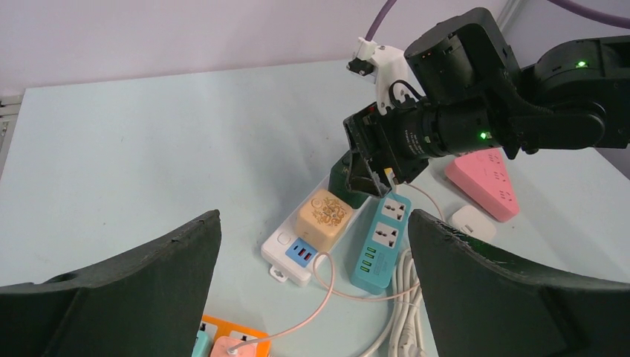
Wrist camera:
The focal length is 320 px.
To get to the spot where the teal power strip at x=371, y=278 is, the beige cube at x=325, y=213 should go, by the camera's axes, 6.2 centimeters right, 8.9 centimeters down and 1.9 centimeters forward.
Taking the teal power strip as reference, the pink triangular socket block at x=475, y=171 appears on the right side in the photo.
Vertical direction in the photo, the teal power strip to the pink triangular socket block at x=475, y=171: up.
